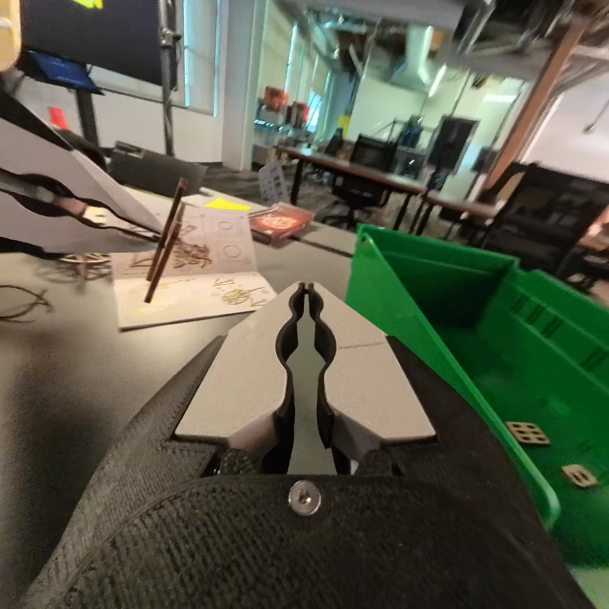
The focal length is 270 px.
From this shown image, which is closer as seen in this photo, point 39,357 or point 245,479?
point 245,479

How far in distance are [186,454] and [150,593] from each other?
0.077ft

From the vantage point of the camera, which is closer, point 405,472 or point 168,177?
point 405,472

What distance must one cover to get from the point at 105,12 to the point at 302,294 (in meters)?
2.24

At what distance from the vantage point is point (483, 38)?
163.12 inches

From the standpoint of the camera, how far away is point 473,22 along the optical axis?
11.892ft

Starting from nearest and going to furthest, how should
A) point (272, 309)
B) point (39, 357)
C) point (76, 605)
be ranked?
1. point (76, 605)
2. point (272, 309)
3. point (39, 357)

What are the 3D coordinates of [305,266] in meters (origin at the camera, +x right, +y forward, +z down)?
(0.002, 0.433, -0.060)

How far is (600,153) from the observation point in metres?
4.74

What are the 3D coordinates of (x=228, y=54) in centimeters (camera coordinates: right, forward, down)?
(-119.3, 437.0, -392.8)

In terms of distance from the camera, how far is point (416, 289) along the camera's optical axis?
0.35 m

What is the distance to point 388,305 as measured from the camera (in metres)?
0.20

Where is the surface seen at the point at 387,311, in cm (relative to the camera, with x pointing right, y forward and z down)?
(6.2, 20.1, 0.5)

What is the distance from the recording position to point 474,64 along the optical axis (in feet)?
14.38

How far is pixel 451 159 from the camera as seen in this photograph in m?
1.75

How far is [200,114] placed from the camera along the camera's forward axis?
4307 mm

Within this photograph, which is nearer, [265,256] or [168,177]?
[265,256]

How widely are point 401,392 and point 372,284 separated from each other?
0.585 feet

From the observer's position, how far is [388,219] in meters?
4.48

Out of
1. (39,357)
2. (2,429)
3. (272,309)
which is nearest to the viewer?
(272,309)

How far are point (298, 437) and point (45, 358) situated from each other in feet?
0.62

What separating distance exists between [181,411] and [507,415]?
0.939 feet

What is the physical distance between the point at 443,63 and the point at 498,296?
5963 mm
